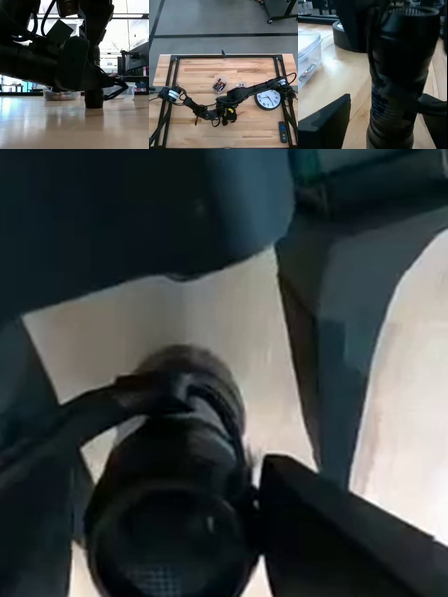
**what depth is the upright flashlight at (169,507) at**
3.8 inches.

**In three-dimensional space, how far apart are the spot at pixel (295,478) and the upright flashlight at (169,507)?**
0.7 inches.

**From where the camera stands, is the spot at pixel (302,322) or the spot at pixel (214,592) closer?**
The spot at pixel (214,592).

**Compute the depth of the spot at pixel (233,583) in camera coordinates.**
3.9 inches.

**Find the distance between the spot at pixel (321,550) and the camera.**
3.3 inches.

**Camera-to-spot at pixel (358,530) range?**
3.2 inches.

